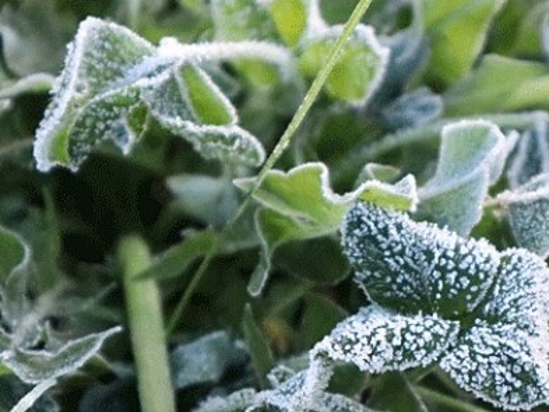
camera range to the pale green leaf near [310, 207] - 12.5 inches
